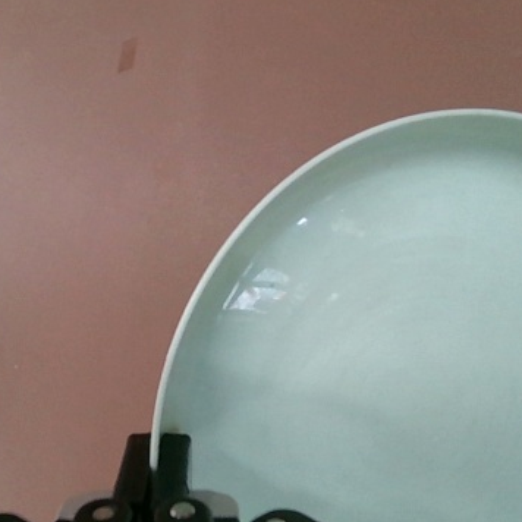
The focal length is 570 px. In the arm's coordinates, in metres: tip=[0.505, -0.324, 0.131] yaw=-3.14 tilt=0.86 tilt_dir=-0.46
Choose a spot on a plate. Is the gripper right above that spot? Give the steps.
Plate: pixel (414, 354)
Going straight down, the gripper lands at: (392, 438)
Offset right in the picture ~ 0.050 m
Offset up in the picture ~ 0.031 m
Picture right, in the arm's axes = (cos(yaw), sin(yaw)) = (cos(-3.14), sin(-3.14)) = (-1.000, -0.002)
Picture up, in the arm's axes = (-sin(yaw), cos(yaw)) = (0.002, -1.000)
Move = offset right * picture right + offset up * picture up = 0.050 * (-1.000, -0.002) + 0.031 * (0.002, -1.000) = (-0.050, -0.031) m
Goal = tip + move = (0.505, -0.324) + (-0.050, -0.031) = (0.455, -0.355) m
Length of the move = sqrt((-0.050)**2 + (-0.031)**2) = 0.059 m
Lined up (within 0.02 m)? 0.059 >= 0.02, so no
